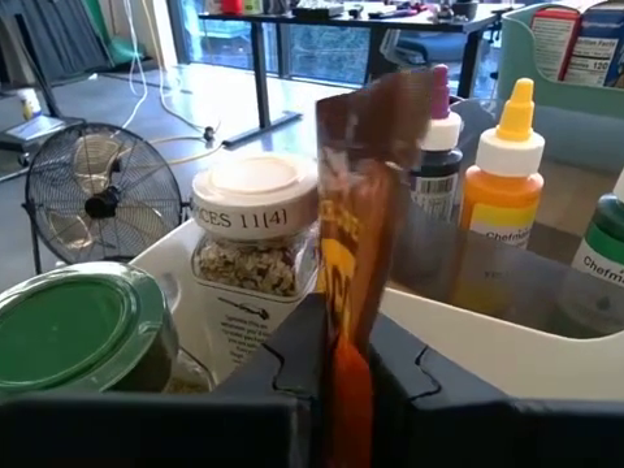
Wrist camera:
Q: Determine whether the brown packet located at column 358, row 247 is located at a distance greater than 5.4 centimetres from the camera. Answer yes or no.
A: Yes
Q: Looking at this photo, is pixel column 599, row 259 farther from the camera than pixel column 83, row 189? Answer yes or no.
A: No
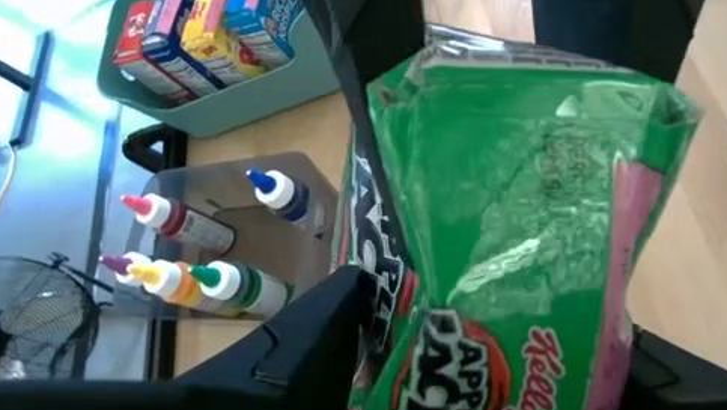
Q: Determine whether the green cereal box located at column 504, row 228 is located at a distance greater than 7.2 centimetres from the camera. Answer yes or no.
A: No
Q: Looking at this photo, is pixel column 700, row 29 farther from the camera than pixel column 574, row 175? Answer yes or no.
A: Yes
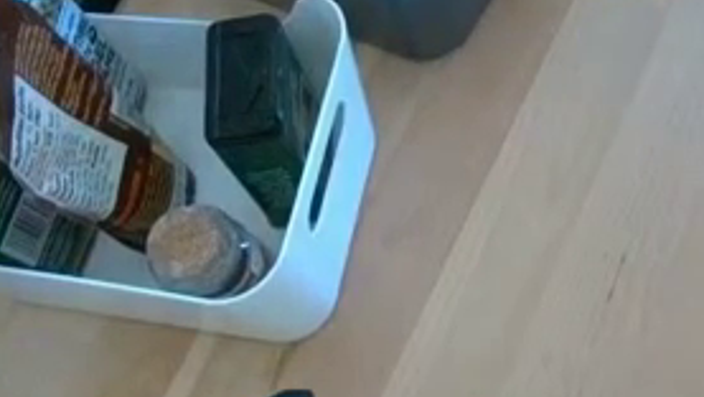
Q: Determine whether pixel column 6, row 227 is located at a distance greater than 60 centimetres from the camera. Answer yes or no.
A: No
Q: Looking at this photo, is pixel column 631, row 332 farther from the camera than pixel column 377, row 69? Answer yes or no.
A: No
